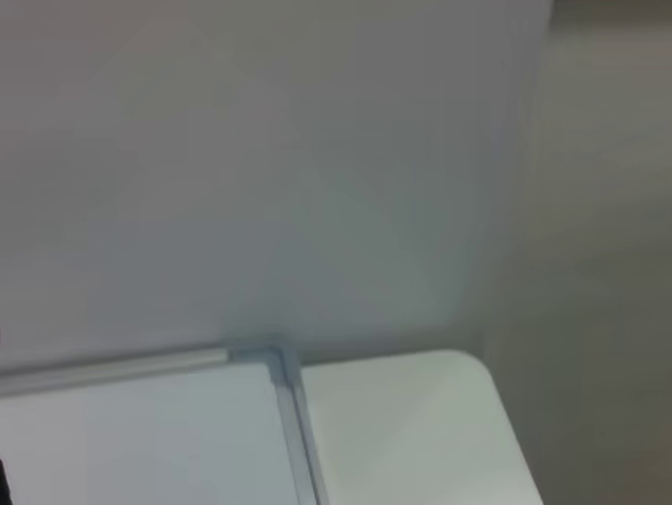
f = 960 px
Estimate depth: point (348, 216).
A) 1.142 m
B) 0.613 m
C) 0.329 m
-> B) 0.613 m
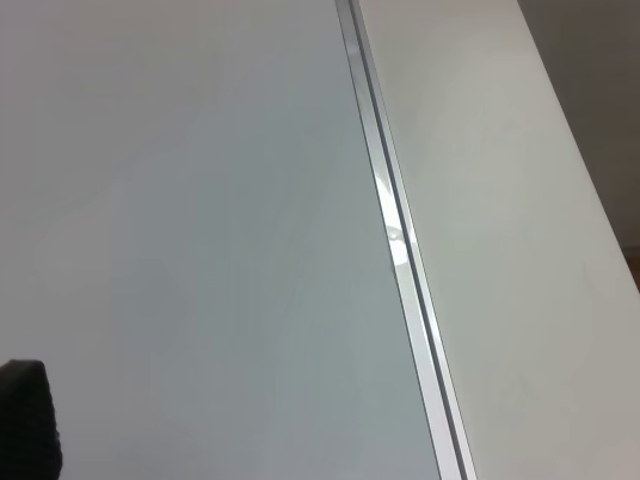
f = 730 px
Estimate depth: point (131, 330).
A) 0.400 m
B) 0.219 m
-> A) 0.400 m
